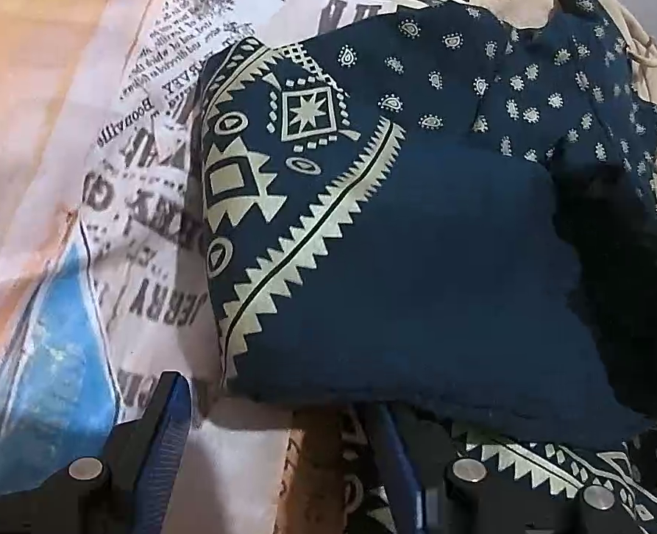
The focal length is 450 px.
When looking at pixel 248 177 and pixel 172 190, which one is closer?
pixel 248 177

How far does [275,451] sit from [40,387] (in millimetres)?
80

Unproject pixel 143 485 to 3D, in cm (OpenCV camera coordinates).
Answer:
(-3.4, 4.2, 7.3)

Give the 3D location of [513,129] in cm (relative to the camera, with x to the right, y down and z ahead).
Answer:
(9.9, -7.2, 21.8)

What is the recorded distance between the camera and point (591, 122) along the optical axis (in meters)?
0.240

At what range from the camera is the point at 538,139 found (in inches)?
8.81

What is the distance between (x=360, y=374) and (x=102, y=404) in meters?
0.090

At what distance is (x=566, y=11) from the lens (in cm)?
24.3

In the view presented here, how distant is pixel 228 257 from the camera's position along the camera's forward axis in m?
0.128

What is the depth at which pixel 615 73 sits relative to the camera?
246 mm

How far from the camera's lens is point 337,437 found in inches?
5.33

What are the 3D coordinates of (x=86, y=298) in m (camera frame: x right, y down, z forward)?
(-0.083, 0.011, 0.139)

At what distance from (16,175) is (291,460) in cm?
12.9

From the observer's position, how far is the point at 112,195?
15.1 cm

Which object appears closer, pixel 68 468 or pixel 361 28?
pixel 68 468

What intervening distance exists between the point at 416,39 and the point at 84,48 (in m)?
0.164

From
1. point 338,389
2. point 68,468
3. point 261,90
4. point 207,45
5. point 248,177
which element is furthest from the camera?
point 207,45

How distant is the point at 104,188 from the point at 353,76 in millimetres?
126

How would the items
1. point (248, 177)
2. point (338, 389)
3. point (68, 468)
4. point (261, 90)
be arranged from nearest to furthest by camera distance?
point (68, 468) < point (338, 389) < point (248, 177) < point (261, 90)

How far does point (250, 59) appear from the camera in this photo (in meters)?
0.175

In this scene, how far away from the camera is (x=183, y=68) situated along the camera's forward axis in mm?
188

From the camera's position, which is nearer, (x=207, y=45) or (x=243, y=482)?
(x=243, y=482)

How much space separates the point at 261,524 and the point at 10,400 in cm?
8.9
